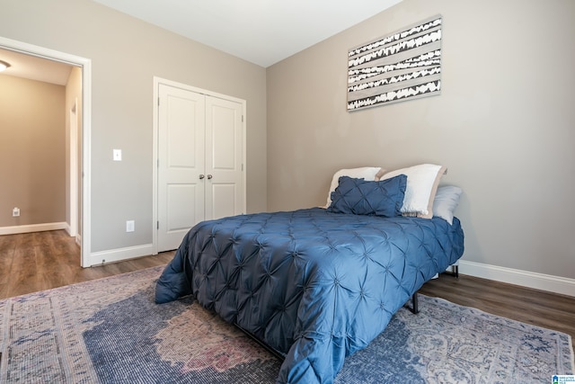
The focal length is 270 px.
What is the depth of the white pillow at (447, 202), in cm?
229.5
